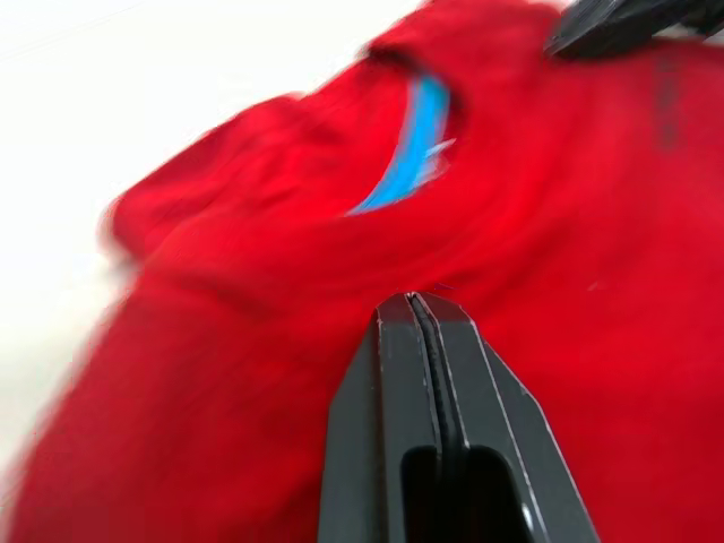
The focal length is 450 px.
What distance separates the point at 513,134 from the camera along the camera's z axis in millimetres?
145

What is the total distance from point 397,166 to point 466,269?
4.6 centimetres

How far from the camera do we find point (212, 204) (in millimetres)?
131

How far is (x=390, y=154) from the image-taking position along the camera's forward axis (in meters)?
0.142

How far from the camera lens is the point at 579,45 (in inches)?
6.43

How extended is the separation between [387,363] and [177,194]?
100 mm

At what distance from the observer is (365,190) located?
0.131m

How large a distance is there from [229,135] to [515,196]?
97mm

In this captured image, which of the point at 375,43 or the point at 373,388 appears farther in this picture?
the point at 375,43

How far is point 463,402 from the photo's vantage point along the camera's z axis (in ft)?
0.197

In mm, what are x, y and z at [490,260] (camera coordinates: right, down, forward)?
(32, -2, 110)

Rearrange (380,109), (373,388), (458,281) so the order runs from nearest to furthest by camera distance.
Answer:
1. (373,388)
2. (458,281)
3. (380,109)

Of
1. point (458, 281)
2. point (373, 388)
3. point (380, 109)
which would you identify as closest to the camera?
point (373, 388)

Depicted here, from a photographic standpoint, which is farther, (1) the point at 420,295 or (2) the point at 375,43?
(2) the point at 375,43

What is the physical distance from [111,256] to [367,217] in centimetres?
7.2

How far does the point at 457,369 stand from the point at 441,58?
0.140 metres

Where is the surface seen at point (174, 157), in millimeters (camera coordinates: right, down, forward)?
(-63, -38, 150)

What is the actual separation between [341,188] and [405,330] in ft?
0.234

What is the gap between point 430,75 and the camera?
0.533 ft

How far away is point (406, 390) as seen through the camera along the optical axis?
62 millimetres

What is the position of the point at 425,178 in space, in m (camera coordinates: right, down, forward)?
(0.019, -0.028, 0.135)

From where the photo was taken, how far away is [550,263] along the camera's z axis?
0.365ft
